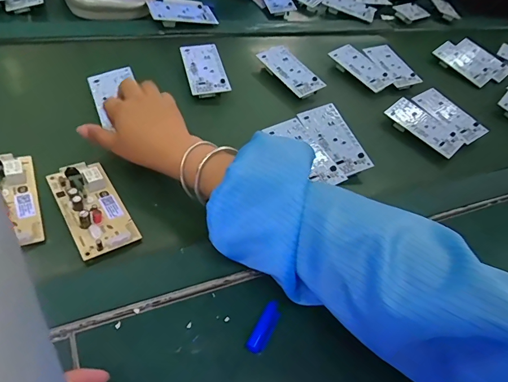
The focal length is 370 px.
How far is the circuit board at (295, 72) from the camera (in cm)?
58.9
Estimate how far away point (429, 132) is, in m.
0.567
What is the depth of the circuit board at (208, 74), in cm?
55.0
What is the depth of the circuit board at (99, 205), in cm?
37.1
